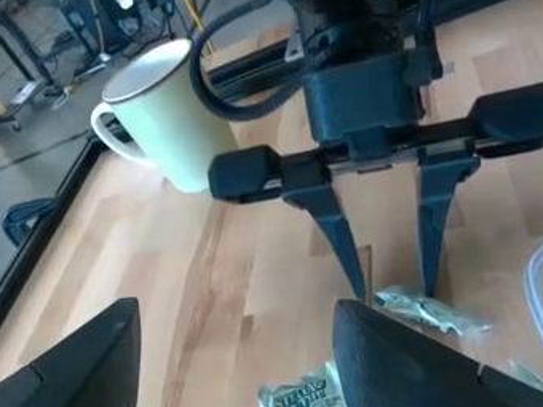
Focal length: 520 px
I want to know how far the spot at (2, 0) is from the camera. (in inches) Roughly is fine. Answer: That's 150 in.
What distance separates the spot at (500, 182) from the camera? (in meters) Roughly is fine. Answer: Its depth is about 0.35 m.
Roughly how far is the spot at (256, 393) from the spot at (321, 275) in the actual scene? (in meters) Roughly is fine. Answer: 0.09 m or so.
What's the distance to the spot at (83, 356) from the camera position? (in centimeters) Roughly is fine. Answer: I'd say 7 cm.
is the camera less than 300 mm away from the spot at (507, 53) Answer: no
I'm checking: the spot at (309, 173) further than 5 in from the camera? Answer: yes
